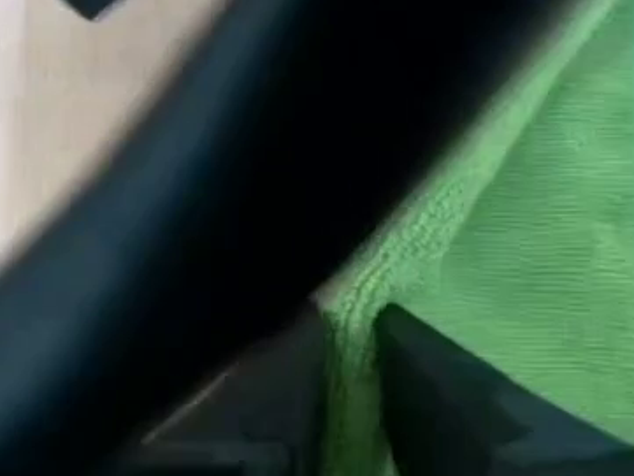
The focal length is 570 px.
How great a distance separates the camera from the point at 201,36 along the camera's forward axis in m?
0.201

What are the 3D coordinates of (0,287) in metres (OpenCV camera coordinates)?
(-0.103, 0.016, 0.180)

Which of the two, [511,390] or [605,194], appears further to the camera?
[605,194]

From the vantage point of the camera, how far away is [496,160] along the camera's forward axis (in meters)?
0.172

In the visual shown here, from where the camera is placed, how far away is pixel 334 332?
0.315 ft

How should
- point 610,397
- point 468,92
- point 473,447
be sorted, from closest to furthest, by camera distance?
point 473,447, point 610,397, point 468,92

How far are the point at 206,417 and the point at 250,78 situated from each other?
151 mm

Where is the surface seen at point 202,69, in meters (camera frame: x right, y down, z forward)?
(-0.040, -0.058, 0.196)

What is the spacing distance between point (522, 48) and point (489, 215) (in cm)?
6.1

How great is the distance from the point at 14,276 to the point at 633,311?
0.608ft

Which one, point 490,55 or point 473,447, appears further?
point 490,55

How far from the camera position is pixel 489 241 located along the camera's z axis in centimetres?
16.5

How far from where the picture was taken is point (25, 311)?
0.583 ft

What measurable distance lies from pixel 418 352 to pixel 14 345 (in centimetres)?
14.5

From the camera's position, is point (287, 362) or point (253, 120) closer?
point (287, 362)

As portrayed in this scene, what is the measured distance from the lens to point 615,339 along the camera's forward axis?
0.154 meters

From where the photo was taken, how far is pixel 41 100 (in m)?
0.202

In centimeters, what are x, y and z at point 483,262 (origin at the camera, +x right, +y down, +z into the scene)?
(4.7, 0.7, 16.3)

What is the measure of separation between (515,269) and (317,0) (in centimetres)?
11.4

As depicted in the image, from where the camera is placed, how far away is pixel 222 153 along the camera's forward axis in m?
0.189

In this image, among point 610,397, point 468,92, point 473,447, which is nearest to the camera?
point 473,447

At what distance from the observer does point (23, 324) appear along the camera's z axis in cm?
17.7

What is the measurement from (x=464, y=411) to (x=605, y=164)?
0.130 meters
